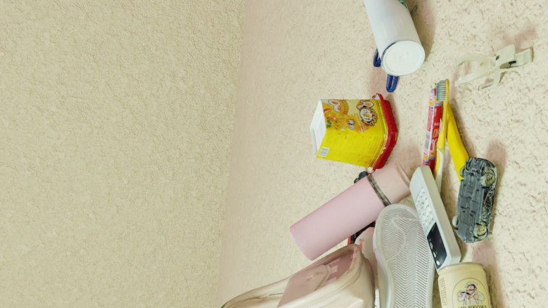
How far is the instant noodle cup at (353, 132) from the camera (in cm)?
102.8
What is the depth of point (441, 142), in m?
0.801
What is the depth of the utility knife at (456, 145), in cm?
78.9
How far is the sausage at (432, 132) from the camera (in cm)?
83.3
